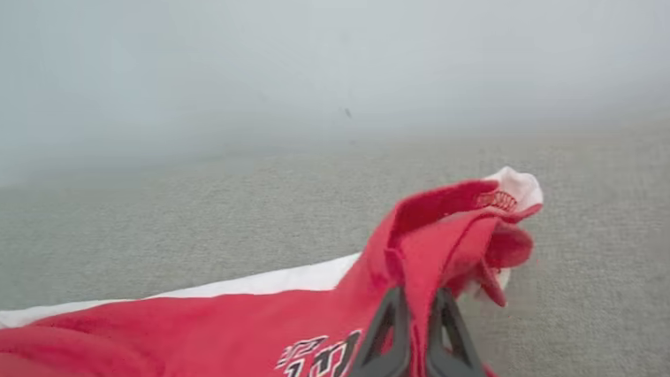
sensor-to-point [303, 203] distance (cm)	30.0
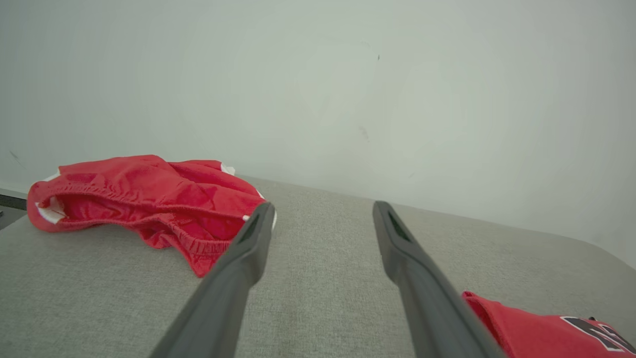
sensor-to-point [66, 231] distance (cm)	24.5
